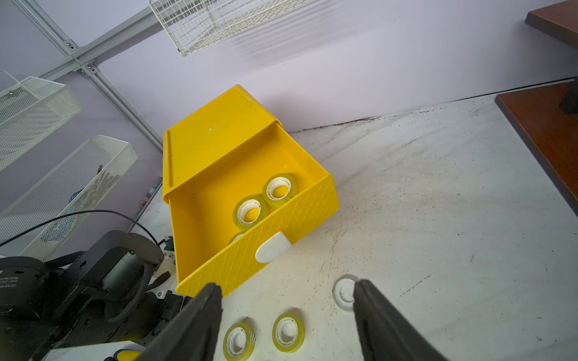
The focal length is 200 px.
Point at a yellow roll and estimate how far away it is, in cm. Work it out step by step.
Location: (233, 349)
Endpoints: (223, 341), (255, 341)
Size in the image = 255 - 223 = 32 px
Actual size ≈ 5.3 cm
Distance = focal length × actual size / size in the image = 200 × 5.3 / 32 = 33.1 cm
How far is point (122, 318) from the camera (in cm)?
24.3
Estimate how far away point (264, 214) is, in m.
0.264
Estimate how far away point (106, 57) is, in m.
0.602
